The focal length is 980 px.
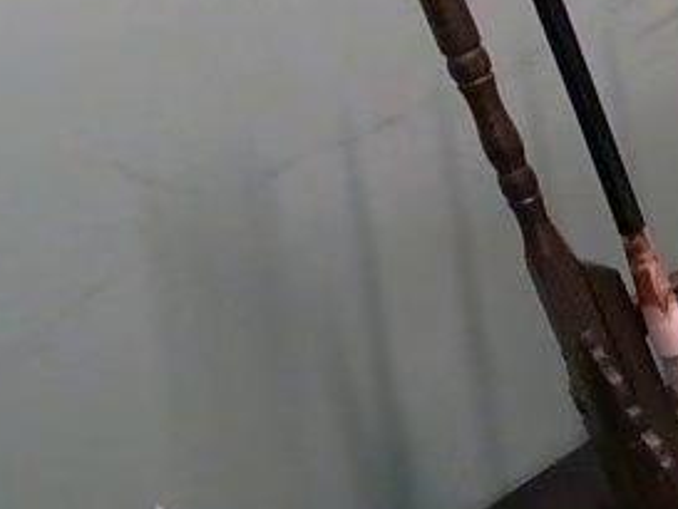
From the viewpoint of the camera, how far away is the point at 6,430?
0.373m

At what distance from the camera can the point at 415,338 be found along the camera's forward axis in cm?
39.5

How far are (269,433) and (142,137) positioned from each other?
0.404 ft

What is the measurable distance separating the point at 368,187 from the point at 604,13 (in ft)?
0.394

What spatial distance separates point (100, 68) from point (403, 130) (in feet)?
0.371

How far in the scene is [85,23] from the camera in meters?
0.343

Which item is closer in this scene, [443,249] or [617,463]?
[617,463]

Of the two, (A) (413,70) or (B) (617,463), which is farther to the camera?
(A) (413,70)

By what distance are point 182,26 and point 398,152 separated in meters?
0.093

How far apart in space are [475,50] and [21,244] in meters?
0.197

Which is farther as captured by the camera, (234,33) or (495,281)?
(495,281)

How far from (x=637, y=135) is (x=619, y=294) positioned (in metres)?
0.163

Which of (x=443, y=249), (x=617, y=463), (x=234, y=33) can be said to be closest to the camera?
(x=617, y=463)

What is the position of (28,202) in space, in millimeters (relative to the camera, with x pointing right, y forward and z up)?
(-107, 355, 19)

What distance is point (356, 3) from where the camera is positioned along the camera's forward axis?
1.182ft

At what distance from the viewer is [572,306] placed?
9.32 inches

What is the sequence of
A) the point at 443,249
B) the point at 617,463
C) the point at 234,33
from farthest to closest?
the point at 443,249, the point at 234,33, the point at 617,463

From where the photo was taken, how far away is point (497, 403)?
40.7 centimetres

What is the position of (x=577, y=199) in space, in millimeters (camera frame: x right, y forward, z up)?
(97, 393, 22)

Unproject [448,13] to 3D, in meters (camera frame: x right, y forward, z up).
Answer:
(0.026, 0.225, 0.057)

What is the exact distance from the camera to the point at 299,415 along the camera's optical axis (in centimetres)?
39.3

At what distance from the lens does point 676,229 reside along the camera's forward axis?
1.326 ft

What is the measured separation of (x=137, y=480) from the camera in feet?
1.269
